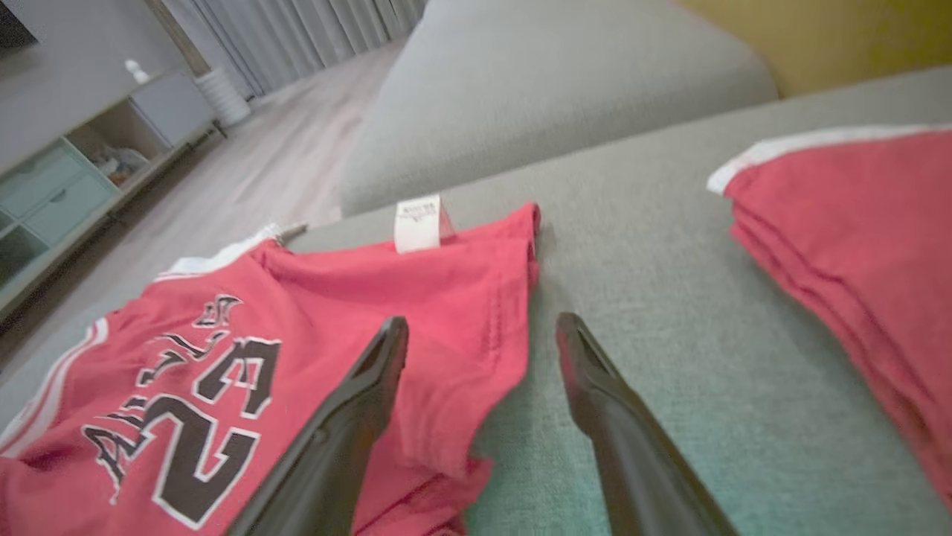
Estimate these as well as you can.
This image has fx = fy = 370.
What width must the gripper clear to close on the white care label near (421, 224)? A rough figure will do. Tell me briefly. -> Something like 31 mm.
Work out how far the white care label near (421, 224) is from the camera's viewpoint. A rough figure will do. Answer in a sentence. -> It's roughly 196 mm from the lens.
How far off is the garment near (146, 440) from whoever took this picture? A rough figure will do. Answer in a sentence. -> The garment near (146, 440) sits about 172 mm away.
